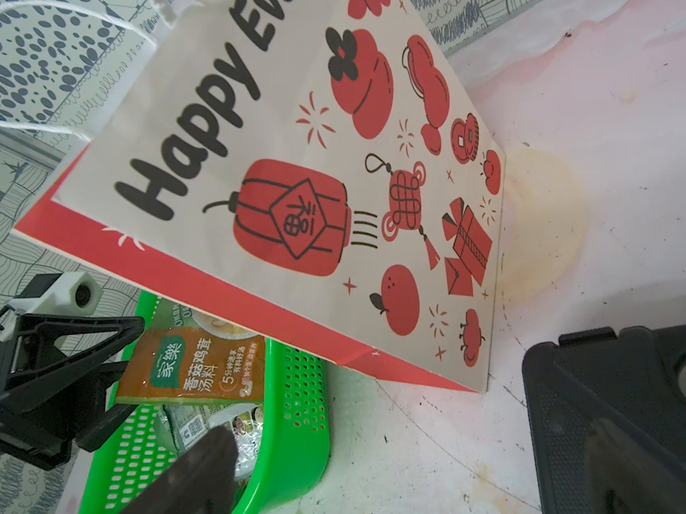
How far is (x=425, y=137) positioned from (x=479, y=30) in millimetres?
327

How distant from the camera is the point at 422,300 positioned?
0.731ft

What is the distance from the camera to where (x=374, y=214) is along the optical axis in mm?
196

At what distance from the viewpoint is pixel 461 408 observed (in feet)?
0.927

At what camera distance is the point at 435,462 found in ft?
0.925

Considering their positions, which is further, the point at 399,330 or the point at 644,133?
the point at 644,133

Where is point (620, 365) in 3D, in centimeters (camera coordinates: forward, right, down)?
(16.8, 13.8, 5.1)

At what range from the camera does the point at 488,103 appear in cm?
38.2

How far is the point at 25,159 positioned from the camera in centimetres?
80.5

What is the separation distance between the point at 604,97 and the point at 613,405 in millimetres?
255

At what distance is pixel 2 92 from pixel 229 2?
2.558ft

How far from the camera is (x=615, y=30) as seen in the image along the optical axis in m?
0.304

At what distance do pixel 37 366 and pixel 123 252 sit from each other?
0.739 feet

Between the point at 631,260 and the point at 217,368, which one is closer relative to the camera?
the point at 631,260

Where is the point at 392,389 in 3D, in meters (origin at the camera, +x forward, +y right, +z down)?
(0.333, 0.046, 0.108)

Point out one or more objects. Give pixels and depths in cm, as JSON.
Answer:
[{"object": "orange-and-green packet", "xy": [191, 371], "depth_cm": 34.8}, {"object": "bag", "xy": [281, 135], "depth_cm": 15.8}]

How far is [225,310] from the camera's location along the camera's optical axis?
0.526ft

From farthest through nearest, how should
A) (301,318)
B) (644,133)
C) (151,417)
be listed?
(151,417) > (644,133) > (301,318)
